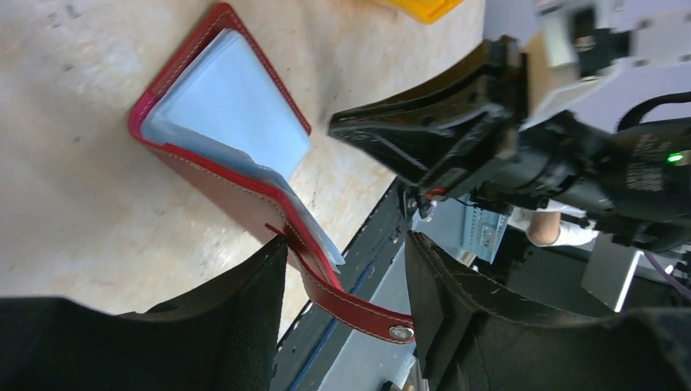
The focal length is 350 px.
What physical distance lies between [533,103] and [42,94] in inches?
8.34

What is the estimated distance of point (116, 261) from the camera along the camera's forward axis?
0.525 feet

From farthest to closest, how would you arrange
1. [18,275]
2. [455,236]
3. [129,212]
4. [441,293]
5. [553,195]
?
1. [455,236]
2. [553,195]
3. [129,212]
4. [18,275]
5. [441,293]

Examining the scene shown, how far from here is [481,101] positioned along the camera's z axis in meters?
0.184

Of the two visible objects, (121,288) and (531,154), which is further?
(531,154)

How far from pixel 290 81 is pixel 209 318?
189mm

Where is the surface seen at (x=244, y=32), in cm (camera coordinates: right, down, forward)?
(-5.6, -8.5, 18.3)

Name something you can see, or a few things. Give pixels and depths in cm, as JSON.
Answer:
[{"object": "table", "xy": [73, 220], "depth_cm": 14.0}]

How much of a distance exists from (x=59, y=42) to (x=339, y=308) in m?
0.138

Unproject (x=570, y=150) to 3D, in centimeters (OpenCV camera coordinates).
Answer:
(13.5, -2.8, 21.5)

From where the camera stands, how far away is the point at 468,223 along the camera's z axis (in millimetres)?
864

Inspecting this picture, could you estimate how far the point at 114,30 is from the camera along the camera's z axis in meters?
0.134

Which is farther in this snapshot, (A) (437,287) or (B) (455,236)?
(B) (455,236)

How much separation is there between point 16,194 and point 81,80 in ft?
0.152

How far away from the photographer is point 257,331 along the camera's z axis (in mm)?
90

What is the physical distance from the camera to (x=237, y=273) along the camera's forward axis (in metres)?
0.098

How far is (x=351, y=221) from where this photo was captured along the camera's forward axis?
14.14 inches

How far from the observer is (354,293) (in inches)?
15.83
